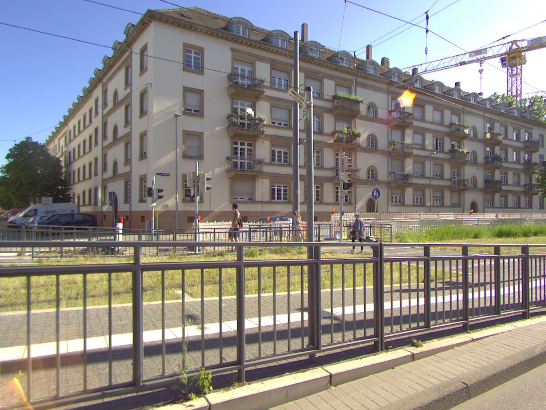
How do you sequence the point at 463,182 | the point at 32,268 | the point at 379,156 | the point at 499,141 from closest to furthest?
the point at 32,268, the point at 379,156, the point at 463,182, the point at 499,141

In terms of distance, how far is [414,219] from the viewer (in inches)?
842

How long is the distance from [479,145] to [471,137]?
2175mm

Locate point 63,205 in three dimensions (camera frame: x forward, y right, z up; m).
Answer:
(33.77, -21.38, -0.06)

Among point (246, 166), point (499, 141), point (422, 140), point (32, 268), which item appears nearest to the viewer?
point (32, 268)

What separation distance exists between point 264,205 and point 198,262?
19.0 meters

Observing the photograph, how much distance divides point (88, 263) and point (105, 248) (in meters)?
2.87

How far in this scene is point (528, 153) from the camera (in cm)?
5309

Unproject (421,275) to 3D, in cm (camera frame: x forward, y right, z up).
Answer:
(757, 332, -152)

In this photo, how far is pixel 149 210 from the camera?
78.6ft

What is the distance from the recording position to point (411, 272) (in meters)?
7.60

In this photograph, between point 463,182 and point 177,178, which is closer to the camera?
point 177,178

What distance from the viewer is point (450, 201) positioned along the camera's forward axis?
42648 millimetres

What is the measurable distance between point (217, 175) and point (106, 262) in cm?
1733

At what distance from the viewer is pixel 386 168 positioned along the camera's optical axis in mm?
36337

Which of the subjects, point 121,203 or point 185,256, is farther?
point 121,203

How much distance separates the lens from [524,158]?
51533 mm

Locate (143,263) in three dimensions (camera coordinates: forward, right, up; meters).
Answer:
(9.60, -3.73, -1.62)

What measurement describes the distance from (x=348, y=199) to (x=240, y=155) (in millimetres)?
12694

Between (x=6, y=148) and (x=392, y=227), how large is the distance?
2030 inches

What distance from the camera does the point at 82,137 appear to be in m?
43.0

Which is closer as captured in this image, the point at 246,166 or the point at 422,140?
the point at 246,166

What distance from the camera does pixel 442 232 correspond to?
19602mm
